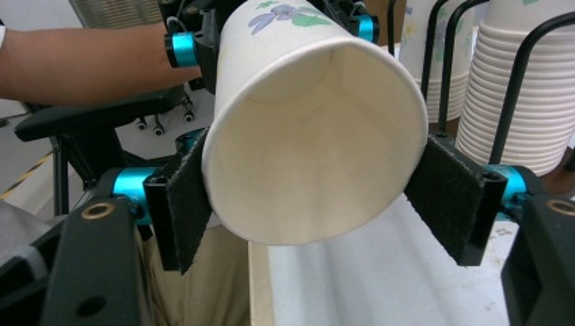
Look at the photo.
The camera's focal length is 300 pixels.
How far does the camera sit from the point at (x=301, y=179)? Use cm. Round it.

About 12 centimeters

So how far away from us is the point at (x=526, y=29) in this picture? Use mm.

About 169 millimeters

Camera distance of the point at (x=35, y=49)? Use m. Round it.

About 0.32 meters

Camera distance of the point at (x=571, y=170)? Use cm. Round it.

About 22 centimeters

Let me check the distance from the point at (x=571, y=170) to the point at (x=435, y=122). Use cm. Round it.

About 11 centimeters

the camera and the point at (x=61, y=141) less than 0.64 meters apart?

No

